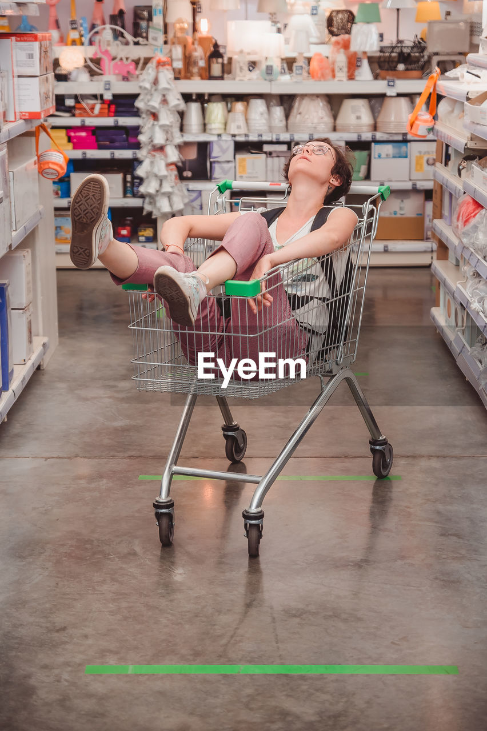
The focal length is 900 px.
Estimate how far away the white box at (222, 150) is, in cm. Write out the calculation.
Edge pixels: (208, 150), (234, 150)
True size ≈ 20.5 cm
Size in the image = 234 − 208 = 26 px
Distance = focal length × true size ÷ size in the image = 900 × 20.5 ÷ 26 = 709.6 cm
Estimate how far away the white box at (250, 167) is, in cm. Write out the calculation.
Edge pixels: (235, 167), (266, 167)
True size ≈ 24.8 cm
Size in the image = 266 − 235 = 31 px
Distance = focal length × true size ÷ size in the image = 900 × 24.8 ÷ 31 = 720.0 cm
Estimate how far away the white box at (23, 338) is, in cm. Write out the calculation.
Edge pixels: (21, 309), (22, 364)
True size ≈ 27.3 cm
Size in the image = √((22 − 21)² + (364 − 309)²) = 55 px
Distance = focal length × true size ÷ size in the image = 900 × 27.3 ÷ 55 = 446.7 cm
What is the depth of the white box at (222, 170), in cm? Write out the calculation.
Edge pixels: (209, 170), (235, 170)
True size ≈ 20.5 cm
Size in the image = 235 − 209 = 26 px
Distance = focal length × true size ÷ size in the image = 900 × 20.5 ÷ 26 = 709.6 cm
